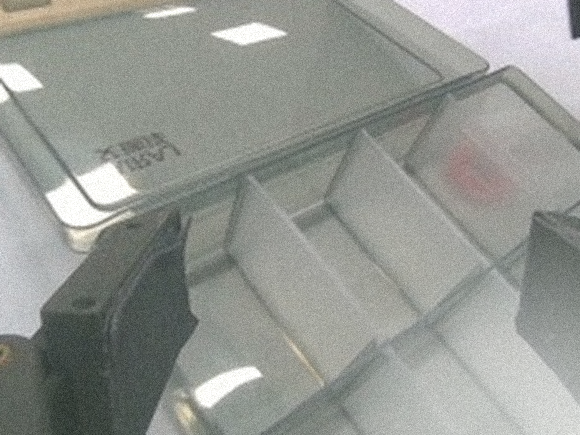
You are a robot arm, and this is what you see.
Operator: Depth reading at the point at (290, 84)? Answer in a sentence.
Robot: I'd estimate 10.1 inches.
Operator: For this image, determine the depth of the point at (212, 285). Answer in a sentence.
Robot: It's about 7.3 inches away.
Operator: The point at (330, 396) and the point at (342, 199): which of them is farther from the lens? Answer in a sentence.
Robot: I think the point at (342, 199).
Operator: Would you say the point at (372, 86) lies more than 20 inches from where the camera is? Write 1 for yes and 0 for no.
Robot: 0
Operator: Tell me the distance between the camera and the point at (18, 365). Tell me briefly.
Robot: Roughly 2.6 inches from the viewpoint.
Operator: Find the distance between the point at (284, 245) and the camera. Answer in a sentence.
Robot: The camera is 6.4 inches from the point at (284, 245).
